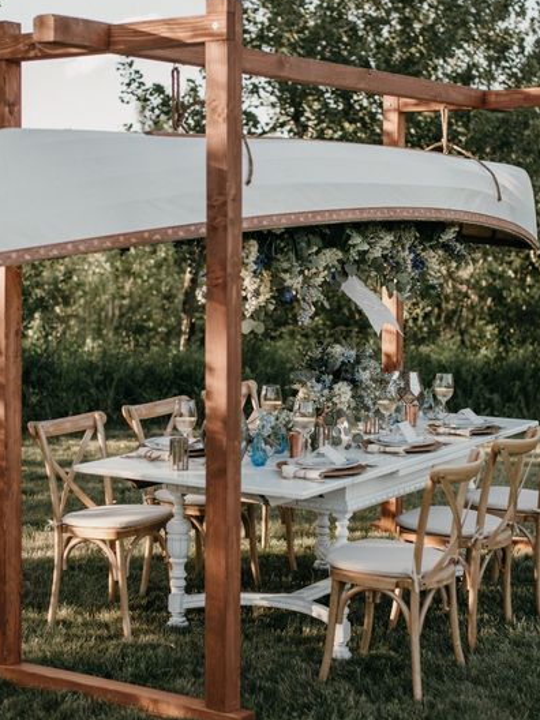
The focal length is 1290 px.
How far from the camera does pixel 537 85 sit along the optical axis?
1730cm

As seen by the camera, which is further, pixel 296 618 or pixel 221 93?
pixel 296 618

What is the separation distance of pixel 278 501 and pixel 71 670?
1.30 meters

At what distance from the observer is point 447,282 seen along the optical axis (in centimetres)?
1848

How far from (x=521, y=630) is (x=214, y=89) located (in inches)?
137

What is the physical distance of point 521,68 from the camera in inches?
687

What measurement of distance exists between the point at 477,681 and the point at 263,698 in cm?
107

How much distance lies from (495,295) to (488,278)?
253 millimetres

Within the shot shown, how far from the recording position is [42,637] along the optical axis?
6784mm

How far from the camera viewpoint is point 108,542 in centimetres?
699

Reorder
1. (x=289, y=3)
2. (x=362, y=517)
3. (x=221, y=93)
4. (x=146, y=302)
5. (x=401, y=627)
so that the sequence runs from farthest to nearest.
1. (x=146, y=302)
2. (x=289, y=3)
3. (x=362, y=517)
4. (x=401, y=627)
5. (x=221, y=93)

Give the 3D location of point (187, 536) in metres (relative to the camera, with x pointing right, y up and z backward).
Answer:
(-0.44, -0.94, -6.89)

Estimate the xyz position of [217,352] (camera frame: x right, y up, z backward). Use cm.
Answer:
(-22, 3, -535)

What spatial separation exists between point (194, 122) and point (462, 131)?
3535mm

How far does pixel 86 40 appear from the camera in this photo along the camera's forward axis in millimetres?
5498

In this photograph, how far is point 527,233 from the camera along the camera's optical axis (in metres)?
8.72

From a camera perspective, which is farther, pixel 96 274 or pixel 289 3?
pixel 96 274

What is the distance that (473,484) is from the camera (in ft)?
28.1

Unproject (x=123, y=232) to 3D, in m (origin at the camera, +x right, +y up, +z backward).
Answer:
(-0.62, 0.54, -5.47)

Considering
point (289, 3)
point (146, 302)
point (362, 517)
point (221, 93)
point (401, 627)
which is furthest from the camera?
point (146, 302)

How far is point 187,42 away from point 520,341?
13.3 metres

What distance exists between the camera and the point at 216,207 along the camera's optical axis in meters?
5.34

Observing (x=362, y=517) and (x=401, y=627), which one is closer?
(x=401, y=627)
